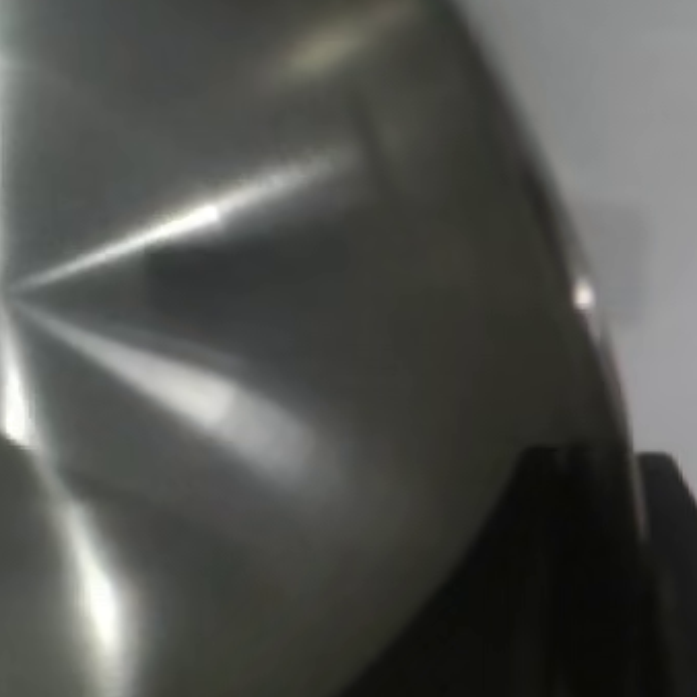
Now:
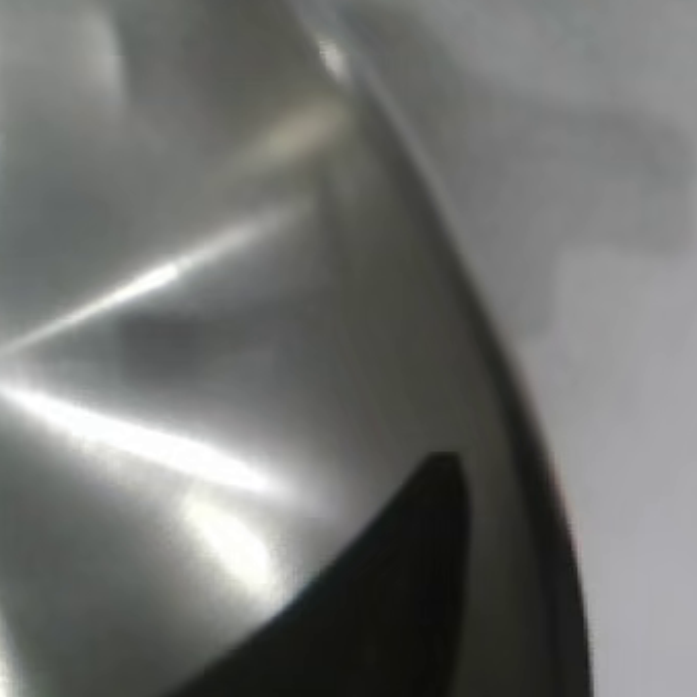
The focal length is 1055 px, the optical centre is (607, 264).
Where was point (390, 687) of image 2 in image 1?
on the gripper
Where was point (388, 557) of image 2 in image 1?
on the gripper
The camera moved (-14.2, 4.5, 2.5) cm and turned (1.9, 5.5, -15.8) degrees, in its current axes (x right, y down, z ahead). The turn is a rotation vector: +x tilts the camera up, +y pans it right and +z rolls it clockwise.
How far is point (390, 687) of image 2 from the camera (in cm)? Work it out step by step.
Match in image 1: it moves with the camera, so can't triangulate
Depth ≈ 7.9 cm
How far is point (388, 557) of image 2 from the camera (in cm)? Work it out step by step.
Match in image 1: it moves with the camera, so can't triangulate
Depth ≈ 9.4 cm
